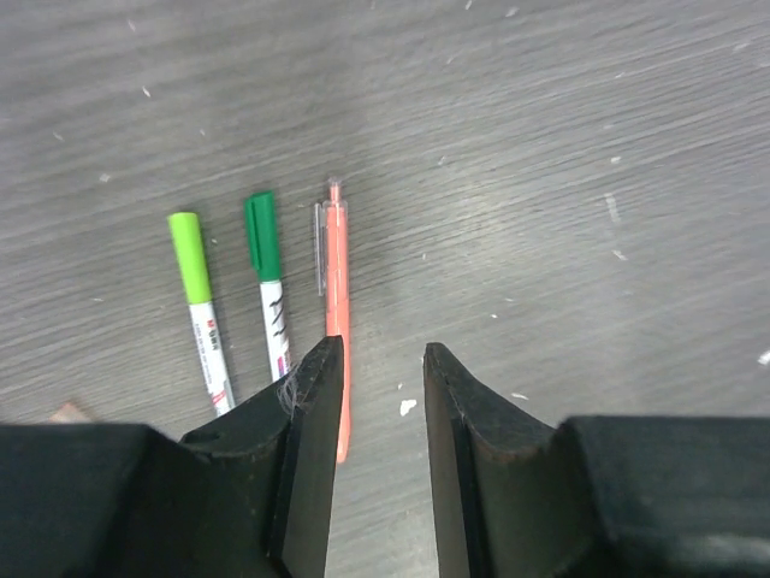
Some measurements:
<question>After swapping the positions of the orange-red pen @ (330,213) and the lime-green cap @ (183,223) in an editor, which side of the lime-green cap @ (183,223) is the orange-red pen @ (330,213) on, left or right?</question>
<answer>left</answer>
<question>If the photo were rotated 180 degrees, which side would the lime-green cap @ (183,223) end up on, right or left?</question>
<answer>right</answer>
